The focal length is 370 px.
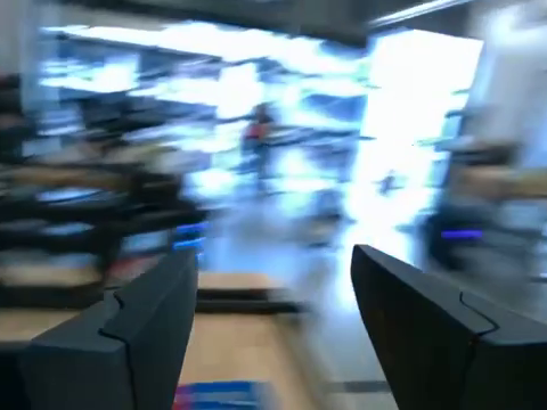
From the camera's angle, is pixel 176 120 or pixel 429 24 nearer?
pixel 176 120

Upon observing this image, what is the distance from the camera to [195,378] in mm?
576

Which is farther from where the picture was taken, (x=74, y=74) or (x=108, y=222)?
(x=74, y=74)

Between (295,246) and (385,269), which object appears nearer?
(385,269)

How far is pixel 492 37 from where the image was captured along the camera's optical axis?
3.703 meters

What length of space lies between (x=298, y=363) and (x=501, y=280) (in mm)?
2845

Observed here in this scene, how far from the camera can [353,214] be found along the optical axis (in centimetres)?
384.6

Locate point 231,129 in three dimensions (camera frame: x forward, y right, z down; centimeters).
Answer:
(377.4, -43.2, -77.5)

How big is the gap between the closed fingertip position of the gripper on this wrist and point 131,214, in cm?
62.1

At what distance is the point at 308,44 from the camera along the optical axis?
3844mm

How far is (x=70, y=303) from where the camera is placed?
2.226 feet

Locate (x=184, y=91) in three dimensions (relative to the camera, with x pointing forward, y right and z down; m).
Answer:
(3.621, -0.892, -1.125)

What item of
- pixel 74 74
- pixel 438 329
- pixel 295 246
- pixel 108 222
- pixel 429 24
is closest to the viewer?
pixel 438 329

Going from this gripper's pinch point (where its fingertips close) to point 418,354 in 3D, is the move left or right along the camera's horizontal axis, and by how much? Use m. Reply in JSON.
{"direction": "right", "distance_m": 0.026}

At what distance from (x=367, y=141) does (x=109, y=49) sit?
2.768m

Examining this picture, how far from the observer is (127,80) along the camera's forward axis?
3.479 metres

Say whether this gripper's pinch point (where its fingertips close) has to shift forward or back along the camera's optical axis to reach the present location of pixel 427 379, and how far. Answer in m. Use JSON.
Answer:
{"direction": "back", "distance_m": 0.035}

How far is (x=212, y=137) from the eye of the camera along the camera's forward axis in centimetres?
374.2

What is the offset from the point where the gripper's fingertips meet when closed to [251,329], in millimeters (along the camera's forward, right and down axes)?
(609, -47, 224)

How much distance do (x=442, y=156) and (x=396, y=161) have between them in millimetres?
452

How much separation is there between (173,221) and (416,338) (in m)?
0.658

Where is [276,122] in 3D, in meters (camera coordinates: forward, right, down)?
(3.871, 0.021, -0.859)

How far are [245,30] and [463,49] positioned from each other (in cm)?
221.2

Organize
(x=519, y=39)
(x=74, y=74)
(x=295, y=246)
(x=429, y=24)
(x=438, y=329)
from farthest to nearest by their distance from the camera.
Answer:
(x=429, y=24), (x=519, y=39), (x=74, y=74), (x=295, y=246), (x=438, y=329)

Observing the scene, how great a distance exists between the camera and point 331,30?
3868mm

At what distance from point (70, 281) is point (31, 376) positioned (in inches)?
31.57

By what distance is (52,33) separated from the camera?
10.680 feet
